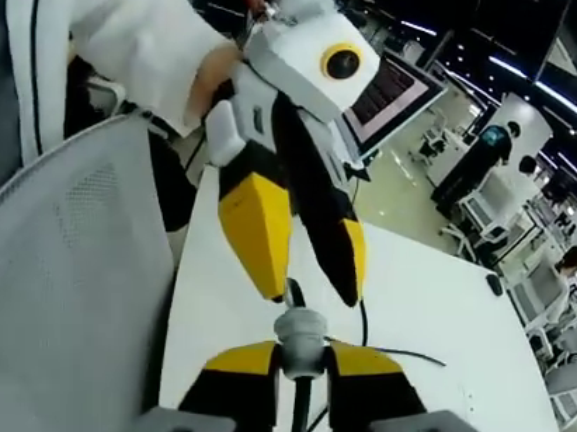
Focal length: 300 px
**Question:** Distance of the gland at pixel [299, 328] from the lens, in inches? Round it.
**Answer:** 5 in

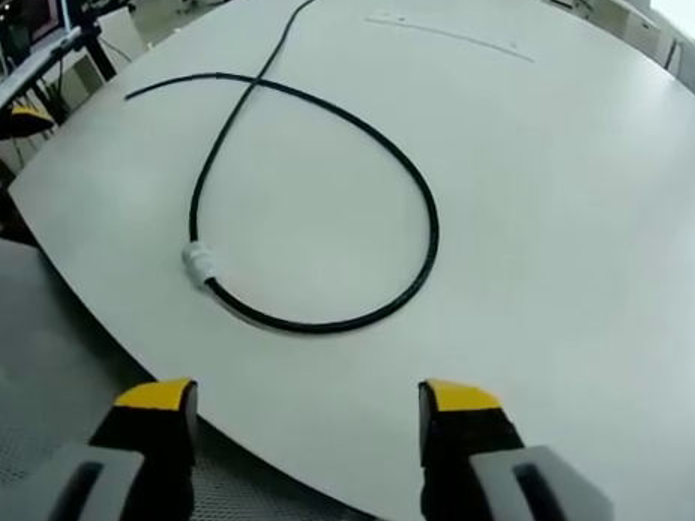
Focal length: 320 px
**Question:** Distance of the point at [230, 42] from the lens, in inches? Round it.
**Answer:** 17 in

